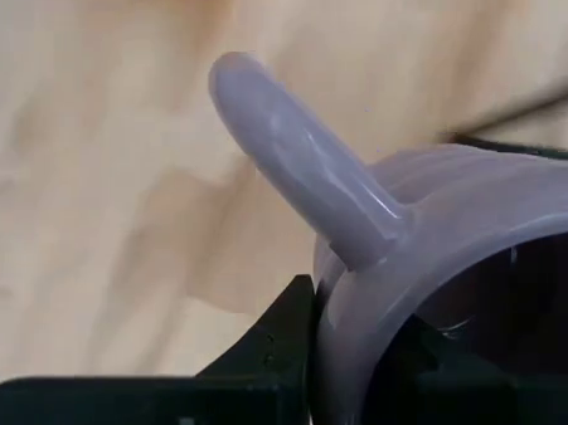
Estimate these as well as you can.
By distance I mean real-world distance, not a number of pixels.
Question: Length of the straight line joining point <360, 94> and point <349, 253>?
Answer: 239 millimeters.

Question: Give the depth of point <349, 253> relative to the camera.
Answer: 77 millimeters.

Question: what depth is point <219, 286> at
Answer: 289 millimeters.

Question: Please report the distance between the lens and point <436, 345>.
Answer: 66 millimeters.

